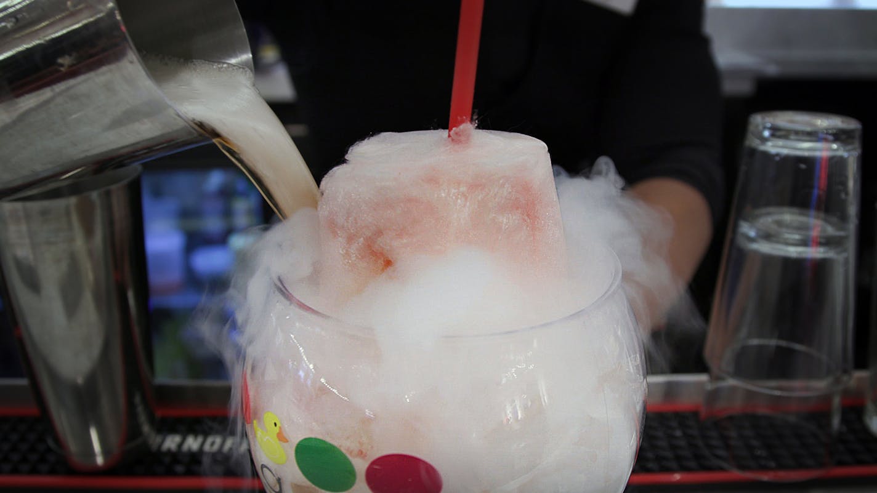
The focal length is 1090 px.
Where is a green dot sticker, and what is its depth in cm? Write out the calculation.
Position in the image: (324, 465)
Edges: (295, 444), (353, 486)
Size in the image = √((353 − 295)² + (486 − 444)²) = 72 px
Actual size ≈ 3.0 cm
Distance = focal length × actual size ÷ size in the image = 1090 × 3.0 ÷ 72 = 45.4 cm
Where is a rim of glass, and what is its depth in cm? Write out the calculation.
Position in the image: (447, 337)
Edges: (289, 303), (631, 316)
Size in the image = √((631 − 289)² + (316 − 303)²) = 342 px
Actual size ≈ 14.8 cm
Distance = focal length × actual size ÷ size in the image = 1090 × 14.8 ÷ 342 = 47.2 cm
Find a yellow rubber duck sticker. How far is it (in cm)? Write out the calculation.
Position in the image: (271, 437)
Edges: (265, 413), (279, 463)
Size in the image = √((279 − 265)² + (463 − 413)²) = 52 px
Actual size ≈ 2.3 cm
Distance = focal length × actual size ÷ size in the image = 1090 × 2.3 ÷ 52 = 48.2 cm
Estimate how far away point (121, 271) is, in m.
0.70
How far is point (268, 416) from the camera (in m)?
0.48
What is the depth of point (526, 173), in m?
0.47
